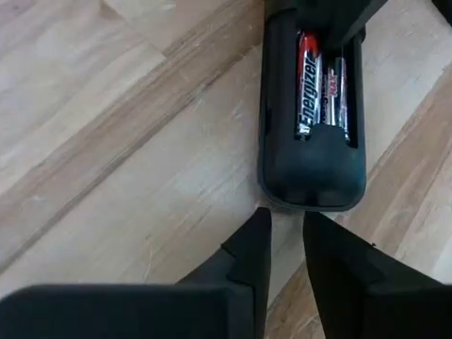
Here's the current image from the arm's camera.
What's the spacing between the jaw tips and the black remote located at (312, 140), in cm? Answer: 3.1 cm
